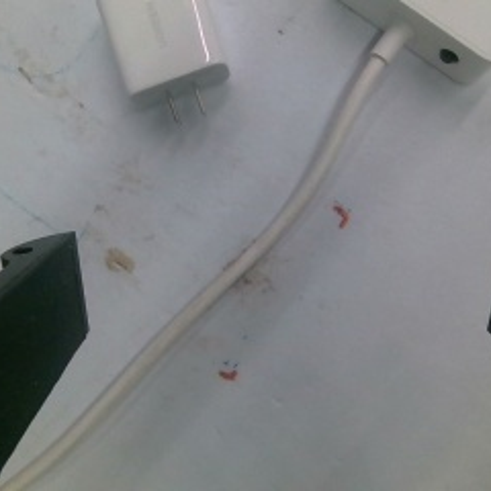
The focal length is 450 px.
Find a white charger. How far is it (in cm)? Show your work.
Location: (162, 29)
Edge pixels: (121, 67), (216, 35)
Span in pixels = sqrt((216 - 121)^2 + (67 - 35)^2) = 100 px
Real span: about 4.3 cm
Distance = focal length * real span / span in pixels = 450 * 4.3 / 100 = 19.4 cm
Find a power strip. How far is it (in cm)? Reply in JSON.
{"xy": [469, 33], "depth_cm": 17.9}
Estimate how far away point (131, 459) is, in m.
0.228
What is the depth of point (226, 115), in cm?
21.7
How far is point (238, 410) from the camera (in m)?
0.223
